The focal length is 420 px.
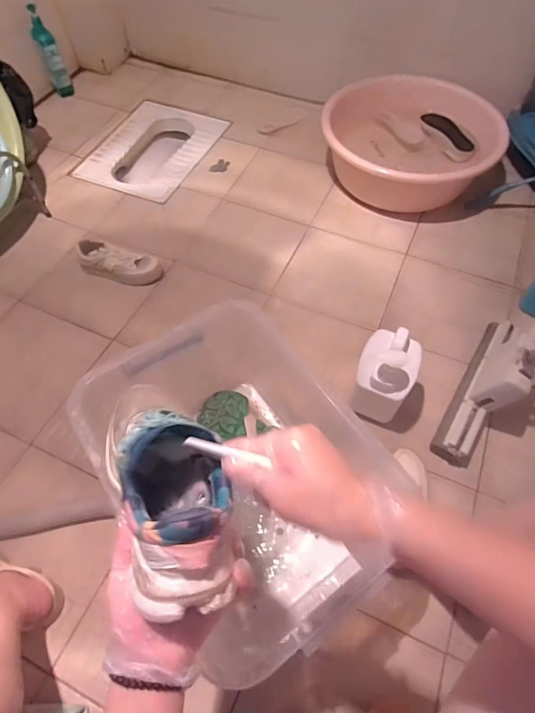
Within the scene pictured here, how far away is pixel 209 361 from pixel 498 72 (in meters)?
1.25

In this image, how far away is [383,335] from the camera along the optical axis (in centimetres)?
84.0

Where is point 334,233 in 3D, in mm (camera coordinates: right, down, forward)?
(202, -370, 1246)

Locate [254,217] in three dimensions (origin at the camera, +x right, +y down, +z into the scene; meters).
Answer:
(-0.038, -0.422, 1.264)

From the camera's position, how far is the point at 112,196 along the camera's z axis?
133.5 centimetres

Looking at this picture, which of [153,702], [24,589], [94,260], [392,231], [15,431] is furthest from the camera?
[392,231]

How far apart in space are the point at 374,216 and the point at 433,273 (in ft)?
0.83

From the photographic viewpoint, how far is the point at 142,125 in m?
1.53

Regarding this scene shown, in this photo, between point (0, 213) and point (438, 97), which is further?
point (438, 97)

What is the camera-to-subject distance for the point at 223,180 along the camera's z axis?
1365mm

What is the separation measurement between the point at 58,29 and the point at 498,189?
1550 millimetres

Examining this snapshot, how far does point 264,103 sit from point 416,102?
0.56 metres

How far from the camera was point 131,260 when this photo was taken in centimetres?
112.3

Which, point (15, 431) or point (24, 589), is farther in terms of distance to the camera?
point (15, 431)

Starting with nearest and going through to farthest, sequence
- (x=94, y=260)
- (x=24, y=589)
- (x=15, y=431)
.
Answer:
(x=24, y=589) → (x=15, y=431) → (x=94, y=260)

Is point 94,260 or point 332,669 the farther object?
point 94,260

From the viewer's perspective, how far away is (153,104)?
5.201 feet

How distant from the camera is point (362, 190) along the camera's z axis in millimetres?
1315

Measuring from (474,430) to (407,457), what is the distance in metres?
0.17

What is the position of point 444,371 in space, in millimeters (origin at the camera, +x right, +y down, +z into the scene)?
(431, 36, 1011)

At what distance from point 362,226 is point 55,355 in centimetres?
94.7

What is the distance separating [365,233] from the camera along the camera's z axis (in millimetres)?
1240

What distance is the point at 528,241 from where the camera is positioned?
1.19m
